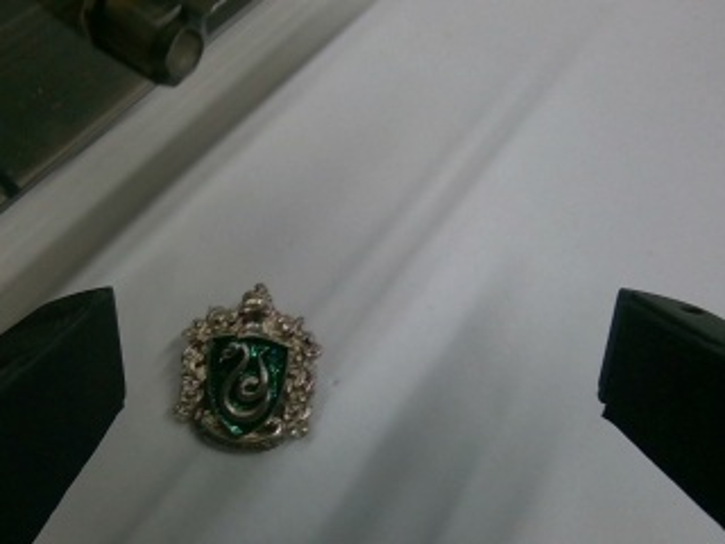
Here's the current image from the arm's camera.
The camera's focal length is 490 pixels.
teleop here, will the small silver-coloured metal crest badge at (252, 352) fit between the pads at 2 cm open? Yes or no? no
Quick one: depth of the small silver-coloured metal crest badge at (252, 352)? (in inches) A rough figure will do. 5 in
